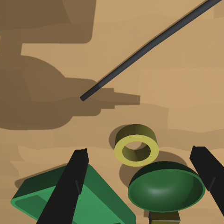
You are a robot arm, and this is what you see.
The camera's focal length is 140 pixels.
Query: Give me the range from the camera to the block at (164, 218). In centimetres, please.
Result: Approximately 22.9 centimetres.
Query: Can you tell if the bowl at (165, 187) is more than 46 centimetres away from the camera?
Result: No.
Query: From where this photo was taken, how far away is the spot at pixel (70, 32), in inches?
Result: Roughly 4.7 inches.
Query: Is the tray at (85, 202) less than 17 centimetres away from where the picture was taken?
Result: No.
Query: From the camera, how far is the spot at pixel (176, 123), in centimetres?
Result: Somewhere near 15.6 centimetres.
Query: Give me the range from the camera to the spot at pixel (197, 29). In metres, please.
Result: Maybe 0.108 metres.
